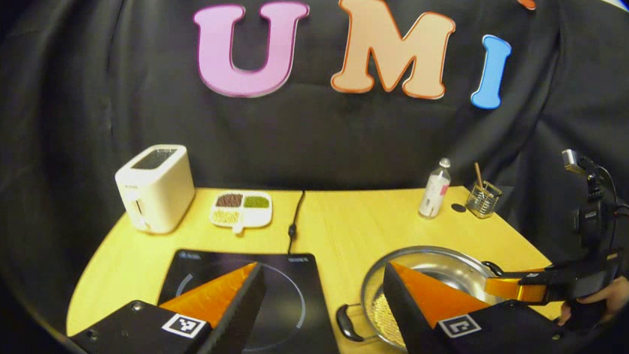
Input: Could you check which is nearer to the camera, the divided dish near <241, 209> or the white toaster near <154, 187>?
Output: the white toaster
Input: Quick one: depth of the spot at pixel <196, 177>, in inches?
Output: 28.4 inches
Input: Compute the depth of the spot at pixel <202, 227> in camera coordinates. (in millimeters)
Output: 541 millimeters
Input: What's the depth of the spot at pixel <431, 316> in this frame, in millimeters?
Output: 80 millimeters
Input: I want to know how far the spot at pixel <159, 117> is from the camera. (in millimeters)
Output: 607 millimeters
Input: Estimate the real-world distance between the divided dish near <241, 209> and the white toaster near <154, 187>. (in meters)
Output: 0.242 meters
